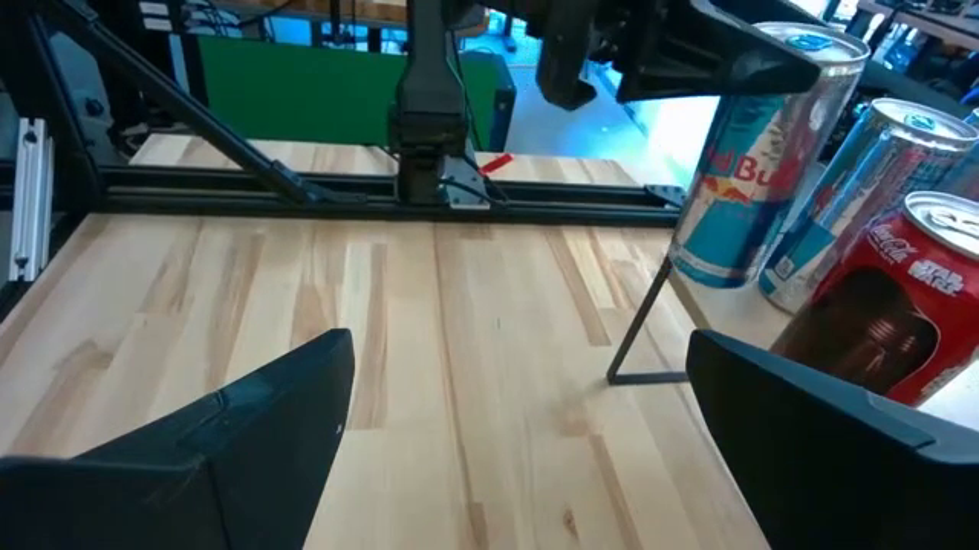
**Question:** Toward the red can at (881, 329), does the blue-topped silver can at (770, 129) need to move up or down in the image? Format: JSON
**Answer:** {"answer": "down"}

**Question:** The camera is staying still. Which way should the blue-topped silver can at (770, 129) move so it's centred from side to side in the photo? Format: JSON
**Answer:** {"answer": "left"}

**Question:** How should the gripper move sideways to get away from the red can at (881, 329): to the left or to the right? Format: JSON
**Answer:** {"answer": "left"}

